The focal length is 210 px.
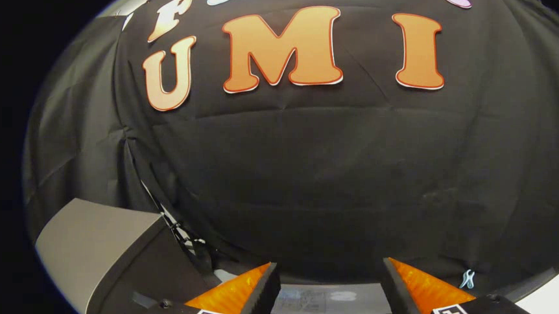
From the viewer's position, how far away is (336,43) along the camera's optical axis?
1.802 feet

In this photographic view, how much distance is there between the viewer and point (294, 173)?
29.37 inches

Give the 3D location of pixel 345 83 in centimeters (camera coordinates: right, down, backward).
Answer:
(18.3, -25.8, -58.5)

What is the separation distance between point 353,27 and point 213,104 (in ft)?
1.818

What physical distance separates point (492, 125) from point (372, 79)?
1.585ft

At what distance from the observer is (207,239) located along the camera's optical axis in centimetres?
117.0

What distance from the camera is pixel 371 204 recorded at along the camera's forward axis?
69.5 cm

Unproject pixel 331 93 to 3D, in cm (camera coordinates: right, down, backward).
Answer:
(14.6, -22.5, -60.9)

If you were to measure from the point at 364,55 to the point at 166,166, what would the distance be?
3.252ft

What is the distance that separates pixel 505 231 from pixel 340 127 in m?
0.981

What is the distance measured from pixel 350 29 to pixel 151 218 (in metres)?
0.717

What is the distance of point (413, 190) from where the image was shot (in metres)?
0.626

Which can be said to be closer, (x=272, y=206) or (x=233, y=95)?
(x=233, y=95)

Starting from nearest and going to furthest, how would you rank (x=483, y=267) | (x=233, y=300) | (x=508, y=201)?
(x=233, y=300), (x=508, y=201), (x=483, y=267)

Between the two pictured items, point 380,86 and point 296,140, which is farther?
point 296,140

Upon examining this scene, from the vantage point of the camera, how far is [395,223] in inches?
27.24

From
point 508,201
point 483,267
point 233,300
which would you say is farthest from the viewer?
point 483,267

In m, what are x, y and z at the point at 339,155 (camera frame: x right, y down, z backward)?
(0.192, -0.007, -0.670)

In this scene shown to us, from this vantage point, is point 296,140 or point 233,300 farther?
point 296,140

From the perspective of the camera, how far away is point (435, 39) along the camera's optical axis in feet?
1.464

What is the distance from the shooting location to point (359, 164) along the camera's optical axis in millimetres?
658

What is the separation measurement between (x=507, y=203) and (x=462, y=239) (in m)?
0.295

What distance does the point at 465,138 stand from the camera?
0.511 metres
